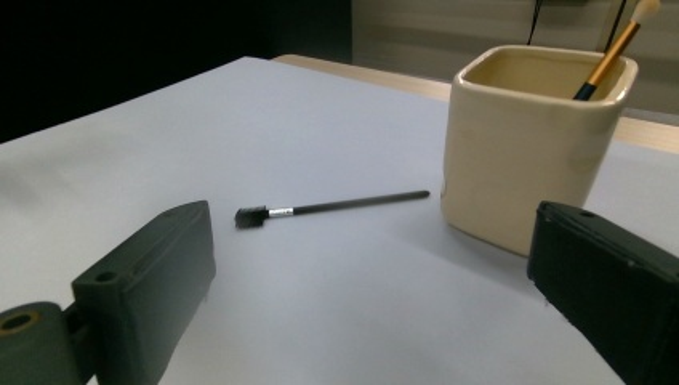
In this image, is the spot at pixel (285, 101) over 69 centimetres away from the camera? True or false?

False

how far the spot at pixel (393, 174) from the spot at pixel (292, 241)
Give it in cm.

11.5

How far off is the spot at pixel (316, 108) from the spot at pixel (199, 263) (cm)?

39.0

Can you tell how far the spot at pixel (215, 236) is from the camera (cm)?

27.8

please estimate depth for the spot at pixel (481, 210)
Give it in cm.

22.3

